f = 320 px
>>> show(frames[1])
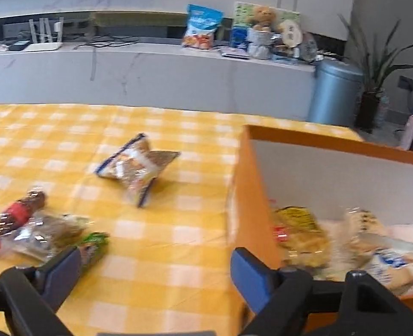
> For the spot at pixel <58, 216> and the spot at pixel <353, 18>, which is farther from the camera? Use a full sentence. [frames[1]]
Out of the spot at pixel <58, 216> and the spot at pixel <353, 18>, the one further from the camera is the spot at pixel <353, 18>.
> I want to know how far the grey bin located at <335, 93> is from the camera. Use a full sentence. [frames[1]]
The depth of the grey bin located at <335, 93> is 58.4 inches.
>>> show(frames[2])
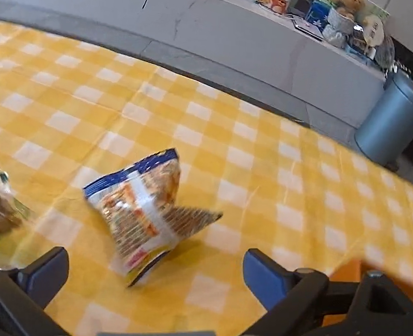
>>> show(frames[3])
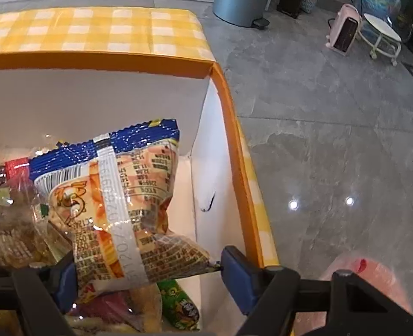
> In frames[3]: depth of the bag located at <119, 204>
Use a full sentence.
In camera coordinates, the bag located at <119, 204> has a depth of 4.3 inches.
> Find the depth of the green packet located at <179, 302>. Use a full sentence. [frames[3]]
From the lens, the green packet located at <179, 302> is about 8.1 inches away.
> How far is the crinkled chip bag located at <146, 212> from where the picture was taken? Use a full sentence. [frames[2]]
The distance between the lens and the crinkled chip bag located at <146, 212> is 8.2 inches.
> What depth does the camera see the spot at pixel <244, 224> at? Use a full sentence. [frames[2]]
The spot at pixel <244, 224> is at a depth of 11.6 inches.
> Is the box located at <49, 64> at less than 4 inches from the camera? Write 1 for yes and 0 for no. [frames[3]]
0
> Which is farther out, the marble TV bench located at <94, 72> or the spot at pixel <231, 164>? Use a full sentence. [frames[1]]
Ranking the marble TV bench located at <94, 72> and the spot at pixel <231, 164> by depth, the farther comes out as the marble TV bench located at <94, 72>.
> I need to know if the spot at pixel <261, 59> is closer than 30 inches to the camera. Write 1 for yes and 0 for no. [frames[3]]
0
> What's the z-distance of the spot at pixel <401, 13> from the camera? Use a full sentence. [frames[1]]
The picture puts the spot at pixel <401, 13> at a depth of 66.4 inches.
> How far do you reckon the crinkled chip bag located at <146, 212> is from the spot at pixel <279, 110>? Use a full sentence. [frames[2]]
From the crinkled chip bag located at <146, 212> to the spot at pixel <279, 110> it is 48.6 inches.
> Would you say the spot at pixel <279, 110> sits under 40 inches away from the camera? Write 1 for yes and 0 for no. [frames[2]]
0
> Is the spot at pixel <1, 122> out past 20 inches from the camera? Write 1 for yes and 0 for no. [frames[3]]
0
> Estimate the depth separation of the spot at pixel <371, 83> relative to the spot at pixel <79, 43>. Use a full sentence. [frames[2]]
The depth gap between the spot at pixel <79, 43> and the farther spot at pixel <371, 83> is 36.1 inches.
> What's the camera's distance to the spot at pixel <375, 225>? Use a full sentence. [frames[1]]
Relative to the camera, the spot at pixel <375, 225> sits at a depth of 13.6 inches.
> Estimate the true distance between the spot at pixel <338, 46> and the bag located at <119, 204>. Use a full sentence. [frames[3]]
As the crow flies, the spot at pixel <338, 46> to the bag located at <119, 204> is 65.0 inches.
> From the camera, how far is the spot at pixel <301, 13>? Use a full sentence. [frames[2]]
In camera coordinates, the spot at pixel <301, 13> has a depth of 56.3 inches.
